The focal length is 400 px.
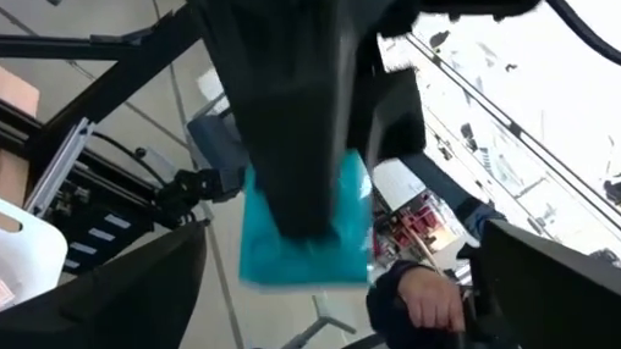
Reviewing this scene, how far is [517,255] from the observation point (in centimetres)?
9.1

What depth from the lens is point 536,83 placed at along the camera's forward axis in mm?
3662

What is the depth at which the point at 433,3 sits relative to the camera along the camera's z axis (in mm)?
151

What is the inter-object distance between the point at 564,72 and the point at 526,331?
13.471 ft

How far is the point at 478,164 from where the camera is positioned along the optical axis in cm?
418.3

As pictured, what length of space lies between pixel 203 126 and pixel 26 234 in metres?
1.977

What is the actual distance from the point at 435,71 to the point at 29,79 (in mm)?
3853

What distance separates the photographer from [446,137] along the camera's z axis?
4413 millimetres

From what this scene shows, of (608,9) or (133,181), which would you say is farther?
(608,9)

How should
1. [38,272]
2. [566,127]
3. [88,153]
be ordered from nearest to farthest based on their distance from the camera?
[38,272] → [88,153] → [566,127]

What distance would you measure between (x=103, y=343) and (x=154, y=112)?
3.230 meters

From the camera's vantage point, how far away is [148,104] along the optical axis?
302.2cm

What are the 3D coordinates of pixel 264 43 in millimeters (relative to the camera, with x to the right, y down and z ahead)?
(-12, -33, 100)

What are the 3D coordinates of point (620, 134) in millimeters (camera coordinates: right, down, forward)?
(2519, -323, 3173)

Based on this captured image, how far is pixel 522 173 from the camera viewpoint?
3862 mm

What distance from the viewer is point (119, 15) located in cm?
355.4

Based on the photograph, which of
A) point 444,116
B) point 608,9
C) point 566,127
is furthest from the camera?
point 444,116

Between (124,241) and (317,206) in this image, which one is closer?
(317,206)

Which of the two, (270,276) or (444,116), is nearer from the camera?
(270,276)

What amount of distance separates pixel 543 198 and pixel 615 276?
425.4 centimetres

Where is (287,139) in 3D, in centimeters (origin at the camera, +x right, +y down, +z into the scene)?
(-0.5, -0.8, 9.3)

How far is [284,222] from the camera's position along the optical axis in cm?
9.2

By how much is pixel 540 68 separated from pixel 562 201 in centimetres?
124.5
